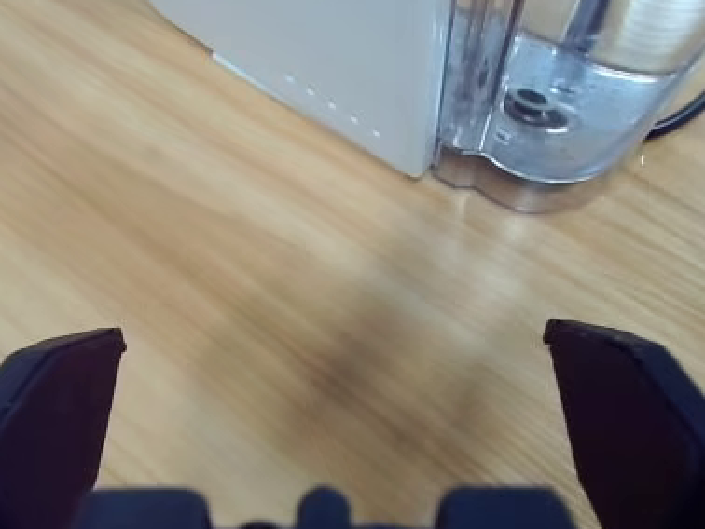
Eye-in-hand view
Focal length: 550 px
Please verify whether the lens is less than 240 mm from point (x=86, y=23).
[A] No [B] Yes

A

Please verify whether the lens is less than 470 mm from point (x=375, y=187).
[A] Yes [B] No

A

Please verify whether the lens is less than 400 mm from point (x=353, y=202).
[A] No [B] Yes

B

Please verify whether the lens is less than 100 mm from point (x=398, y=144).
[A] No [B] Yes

A

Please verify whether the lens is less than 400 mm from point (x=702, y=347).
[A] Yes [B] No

A

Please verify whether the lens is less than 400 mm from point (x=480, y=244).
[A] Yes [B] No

A

